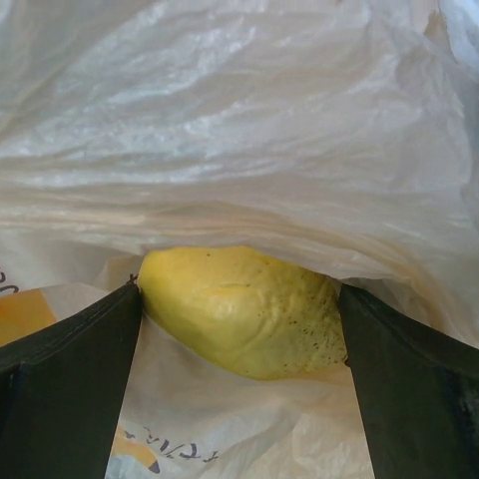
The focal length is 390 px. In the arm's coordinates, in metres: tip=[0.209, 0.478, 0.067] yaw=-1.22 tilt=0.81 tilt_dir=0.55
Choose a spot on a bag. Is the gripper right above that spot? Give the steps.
Bag: pixel (317, 135)
Spot straight below the gripper: (241, 293)
Offset right in the picture ≈ 0.030 m
Offset up in the picture ≈ 0.053 m
Picture right, in the arm's axes = (cos(yaw), sin(yaw)) = (cos(-1.22), sin(-1.22)) = (0.344, -0.939)
Picture up, in the arm's axes = (-sin(yaw), cos(yaw)) = (0.939, 0.344)
Move = offset right · picture right + offset up · picture up = 0.030 · (0.344, -0.939) + 0.053 · (0.939, 0.344) = (0.060, -0.010) m
New position = tip + move = (0.209, 0.478) + (0.060, -0.010) = (0.269, 0.468) m
Length of the move = √(0.060² + (-0.010)²) = 0.061 m
Lined up (within 0.02 m)? 0.061 ≥ 0.02, so no
